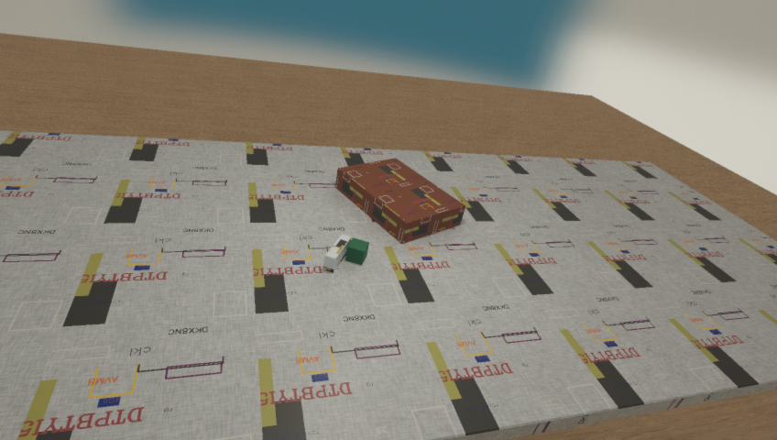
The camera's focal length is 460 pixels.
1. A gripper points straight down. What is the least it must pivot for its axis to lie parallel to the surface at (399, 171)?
about 90°
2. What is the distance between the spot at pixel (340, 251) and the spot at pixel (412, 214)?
about 18.8cm
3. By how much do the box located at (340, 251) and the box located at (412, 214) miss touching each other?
about 10.8cm
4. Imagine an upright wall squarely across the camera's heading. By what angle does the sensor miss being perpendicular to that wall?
about 59°
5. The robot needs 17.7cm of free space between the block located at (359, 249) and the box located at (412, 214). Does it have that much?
nope
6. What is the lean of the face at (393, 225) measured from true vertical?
about 0°
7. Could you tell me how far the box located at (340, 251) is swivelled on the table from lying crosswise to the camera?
about 73°
